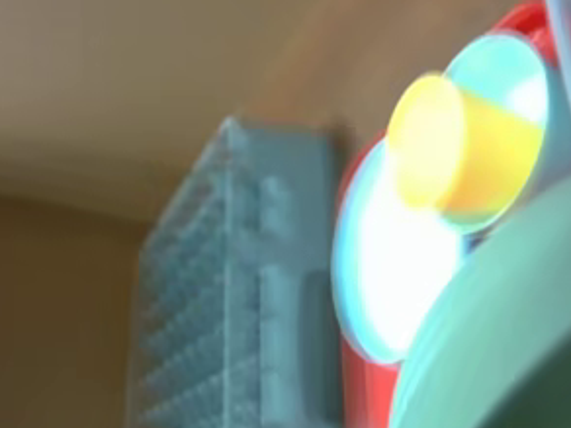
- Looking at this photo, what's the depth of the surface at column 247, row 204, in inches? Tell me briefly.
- 25.5 inches from the camera.
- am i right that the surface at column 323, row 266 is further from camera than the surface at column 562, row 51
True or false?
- true
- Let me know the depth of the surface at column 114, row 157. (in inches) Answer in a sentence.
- The depth is 43.6 inches.
